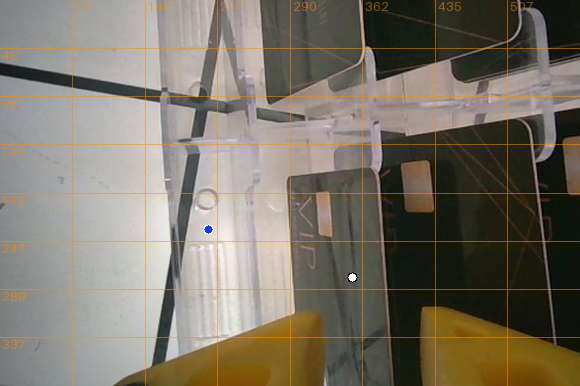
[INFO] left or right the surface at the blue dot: left
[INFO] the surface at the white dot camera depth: 11.2 centimetres
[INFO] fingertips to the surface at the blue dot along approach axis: 6.3 centimetres
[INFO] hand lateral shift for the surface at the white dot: 0.4 centimetres to the left
